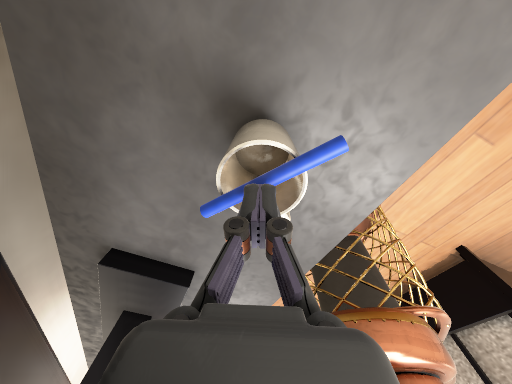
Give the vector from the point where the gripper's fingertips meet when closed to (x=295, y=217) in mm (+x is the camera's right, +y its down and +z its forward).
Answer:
(67, 34, 179)

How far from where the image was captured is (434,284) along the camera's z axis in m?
1.32

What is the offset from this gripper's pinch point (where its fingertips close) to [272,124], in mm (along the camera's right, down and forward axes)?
(16, -88, 68)

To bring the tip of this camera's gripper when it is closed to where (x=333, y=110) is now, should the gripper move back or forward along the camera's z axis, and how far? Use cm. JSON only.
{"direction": "forward", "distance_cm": 8.3}

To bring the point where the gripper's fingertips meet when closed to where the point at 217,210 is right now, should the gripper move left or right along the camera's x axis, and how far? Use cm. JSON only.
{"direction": "left", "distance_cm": 4.0}

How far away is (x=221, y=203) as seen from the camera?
167 mm

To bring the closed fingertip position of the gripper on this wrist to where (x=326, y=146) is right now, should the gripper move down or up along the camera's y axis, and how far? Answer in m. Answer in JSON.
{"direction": "up", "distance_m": 0.046}

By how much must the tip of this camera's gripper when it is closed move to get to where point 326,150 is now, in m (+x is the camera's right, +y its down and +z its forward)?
(0.051, -0.043, 0.001)

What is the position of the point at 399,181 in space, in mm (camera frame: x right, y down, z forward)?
(215, -16, 269)

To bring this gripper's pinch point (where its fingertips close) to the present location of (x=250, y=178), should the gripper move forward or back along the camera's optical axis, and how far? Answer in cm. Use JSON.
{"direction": "forward", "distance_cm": 11.4}

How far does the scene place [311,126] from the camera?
23.0cm

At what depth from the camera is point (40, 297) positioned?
2.852 ft

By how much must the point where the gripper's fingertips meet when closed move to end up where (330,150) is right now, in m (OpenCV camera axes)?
(0.054, -0.042, 0.000)

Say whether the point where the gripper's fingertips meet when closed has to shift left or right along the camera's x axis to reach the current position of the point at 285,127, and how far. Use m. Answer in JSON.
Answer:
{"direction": "right", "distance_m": 0.035}

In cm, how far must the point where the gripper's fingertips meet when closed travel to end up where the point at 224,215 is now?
19.4

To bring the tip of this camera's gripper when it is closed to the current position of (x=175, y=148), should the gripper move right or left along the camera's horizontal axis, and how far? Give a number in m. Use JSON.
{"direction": "left", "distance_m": 0.116}

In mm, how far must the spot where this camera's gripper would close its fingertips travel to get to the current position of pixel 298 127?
144

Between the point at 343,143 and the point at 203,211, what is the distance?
0.13m
